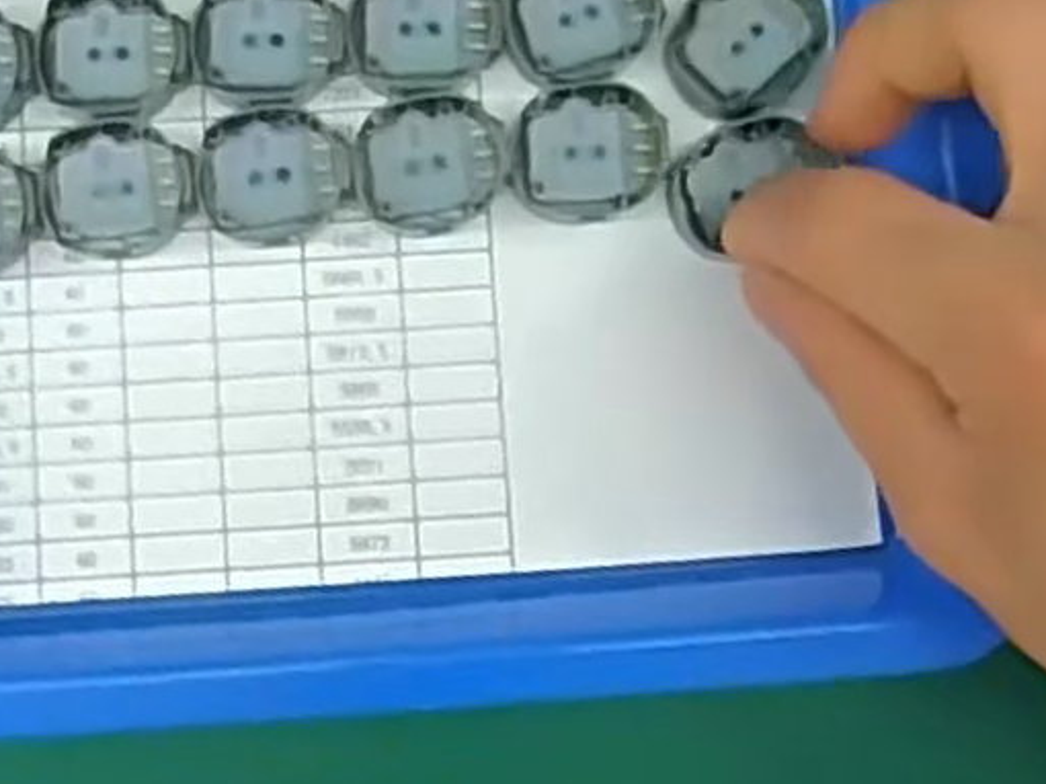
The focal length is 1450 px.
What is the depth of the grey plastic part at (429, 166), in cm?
27.4
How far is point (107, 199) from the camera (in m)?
0.270
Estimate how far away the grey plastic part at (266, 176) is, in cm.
27.3
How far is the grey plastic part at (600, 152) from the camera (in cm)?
27.1
